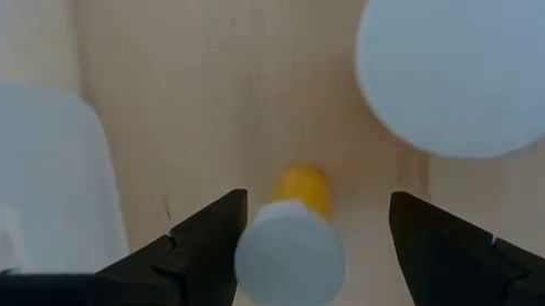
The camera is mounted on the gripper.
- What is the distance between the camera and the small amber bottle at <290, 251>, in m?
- roughly 0.088 meters
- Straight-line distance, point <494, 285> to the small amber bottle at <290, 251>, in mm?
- roughly 44 millimeters
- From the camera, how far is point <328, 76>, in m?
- roughly 0.140 meters
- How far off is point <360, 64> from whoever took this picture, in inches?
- roughly 3.0 inches
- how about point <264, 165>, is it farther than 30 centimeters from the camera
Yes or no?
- no
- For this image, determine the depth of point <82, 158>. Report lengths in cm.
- roughly 15.9 centimeters
